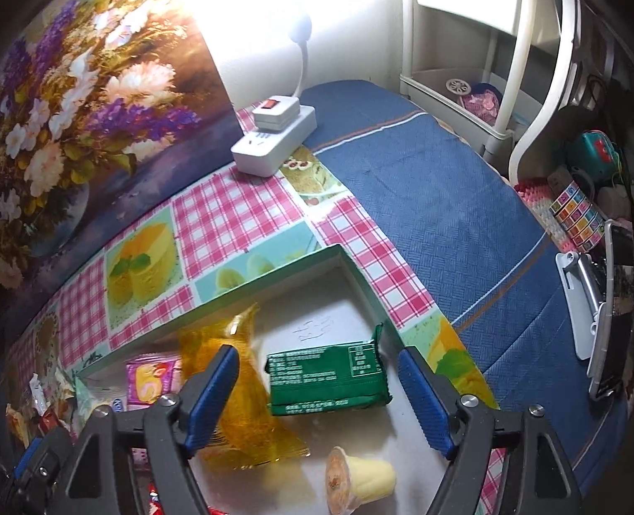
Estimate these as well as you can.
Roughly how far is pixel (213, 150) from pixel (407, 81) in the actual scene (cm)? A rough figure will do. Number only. 36
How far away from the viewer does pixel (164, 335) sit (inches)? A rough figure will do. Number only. 7
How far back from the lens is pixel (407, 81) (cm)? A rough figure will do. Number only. 36
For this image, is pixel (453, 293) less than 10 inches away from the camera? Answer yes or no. Yes
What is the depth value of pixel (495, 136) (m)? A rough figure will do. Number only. 0.27
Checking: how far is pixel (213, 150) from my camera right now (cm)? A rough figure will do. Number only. 27
